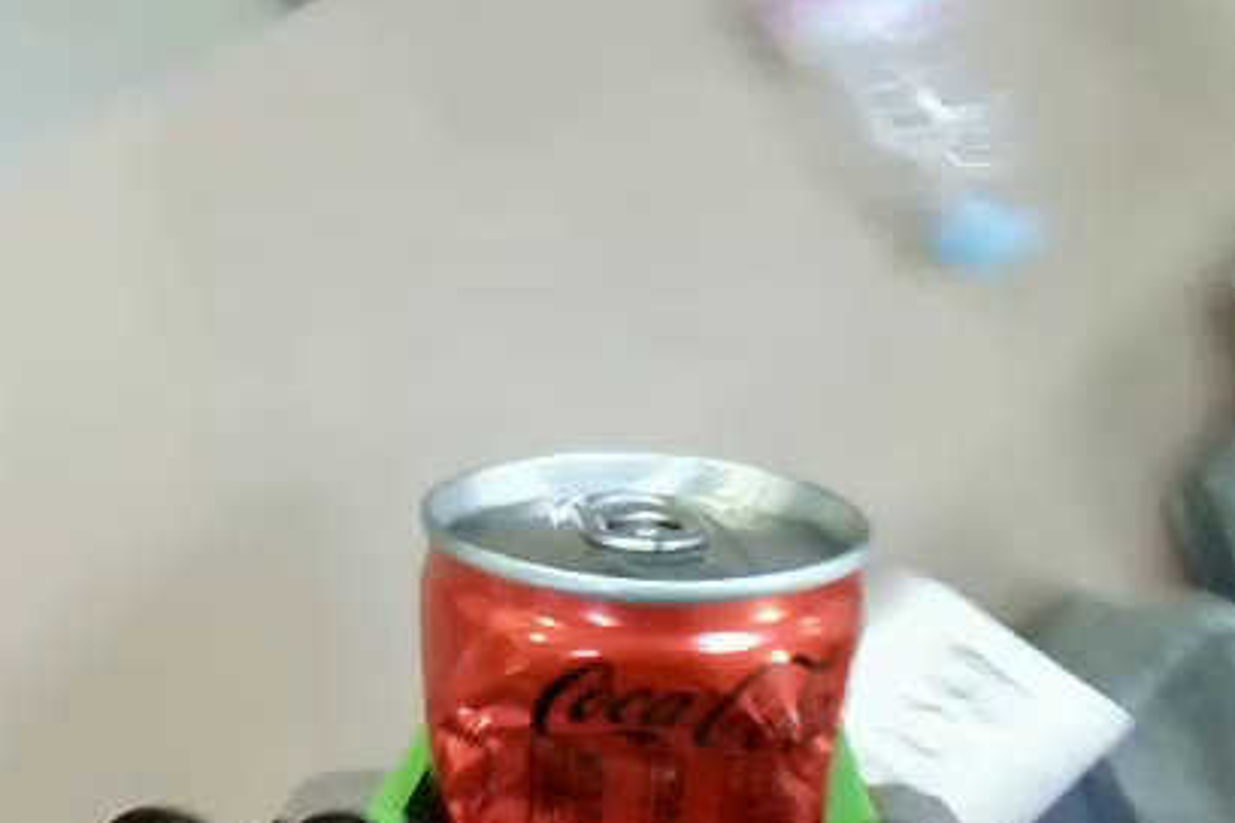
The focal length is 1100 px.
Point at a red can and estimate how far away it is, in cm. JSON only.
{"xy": [637, 615], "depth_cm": 10.6}
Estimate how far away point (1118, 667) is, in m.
0.348
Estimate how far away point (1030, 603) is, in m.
0.426
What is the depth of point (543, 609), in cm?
10.8
